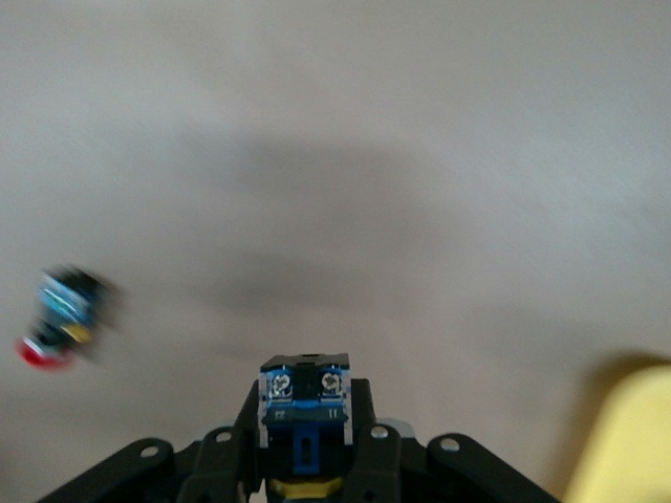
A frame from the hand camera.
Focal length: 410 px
Relative to the camera, the black-bodied button at x=68, y=309 sits at a depth of 312 millimeters.
Relative to the surface at x=533, y=339, the surface at x=40, y=182 is further back by 48 millimeters.
Taking depth into account, the surface at x=283, y=101 and the black-bodied button at x=68, y=309 are 230 millimeters apart.
